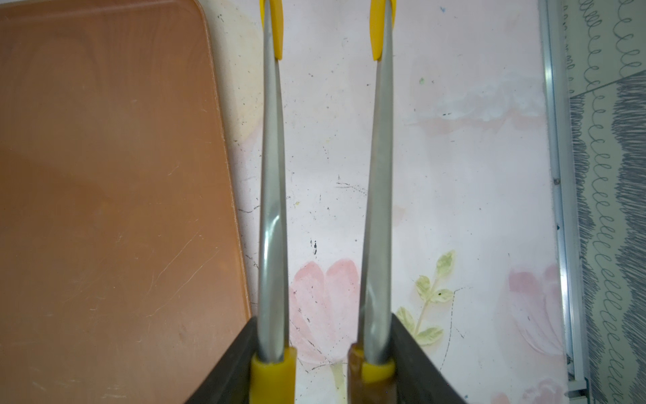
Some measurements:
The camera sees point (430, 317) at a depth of 229 millimetres.
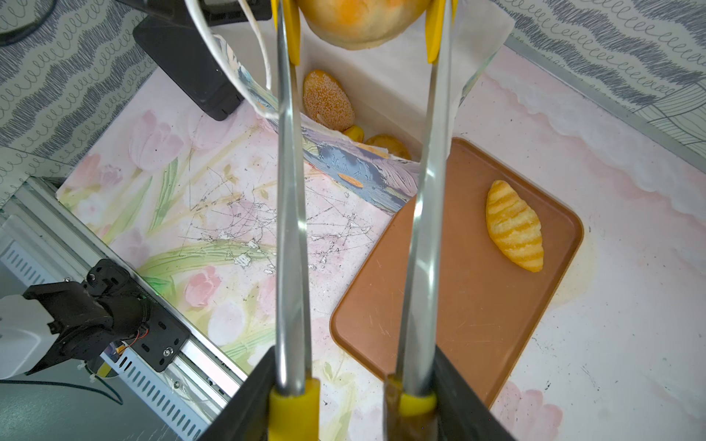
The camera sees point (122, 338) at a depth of 376 millimetres.
